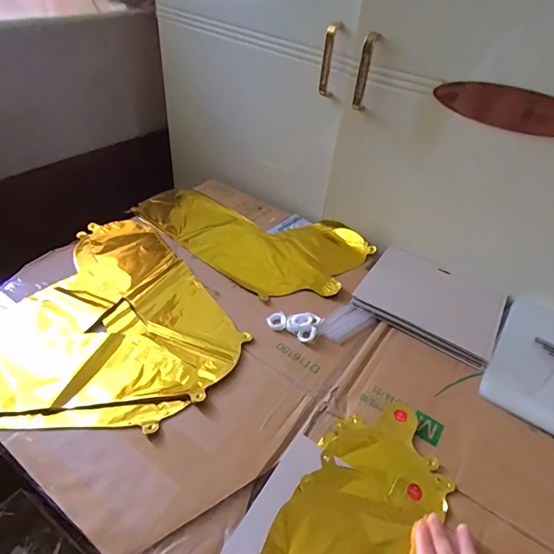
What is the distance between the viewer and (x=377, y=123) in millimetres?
644

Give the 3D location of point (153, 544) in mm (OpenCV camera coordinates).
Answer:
(-111, 240, 363)

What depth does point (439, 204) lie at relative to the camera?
27.00 inches

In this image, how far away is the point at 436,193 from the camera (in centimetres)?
68.0

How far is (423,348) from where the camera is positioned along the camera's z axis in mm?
565

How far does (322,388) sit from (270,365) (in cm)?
7.1

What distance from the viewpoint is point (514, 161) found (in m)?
0.61

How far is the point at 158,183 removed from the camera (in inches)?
46.12

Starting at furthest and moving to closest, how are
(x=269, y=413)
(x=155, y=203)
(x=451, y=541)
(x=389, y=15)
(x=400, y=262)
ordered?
1. (x=155, y=203)
2. (x=400, y=262)
3. (x=389, y=15)
4. (x=269, y=413)
5. (x=451, y=541)

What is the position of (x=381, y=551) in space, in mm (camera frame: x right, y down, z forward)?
(96, 252, 371)

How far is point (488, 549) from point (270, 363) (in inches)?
11.33

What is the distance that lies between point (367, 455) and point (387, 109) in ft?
1.64

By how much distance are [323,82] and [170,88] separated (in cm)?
51.1

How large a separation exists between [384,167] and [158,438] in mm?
536

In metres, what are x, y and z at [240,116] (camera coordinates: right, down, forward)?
(-0.103, -0.455, 1.143)

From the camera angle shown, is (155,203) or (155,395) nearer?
(155,395)

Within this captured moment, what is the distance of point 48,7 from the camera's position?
1382 mm

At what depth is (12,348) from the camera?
49.7 cm

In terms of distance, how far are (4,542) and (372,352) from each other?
2.525ft

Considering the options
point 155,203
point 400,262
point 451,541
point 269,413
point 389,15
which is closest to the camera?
point 451,541

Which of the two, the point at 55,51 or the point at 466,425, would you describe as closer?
the point at 466,425

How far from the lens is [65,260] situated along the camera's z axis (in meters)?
0.65

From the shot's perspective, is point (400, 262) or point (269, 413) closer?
point (269, 413)
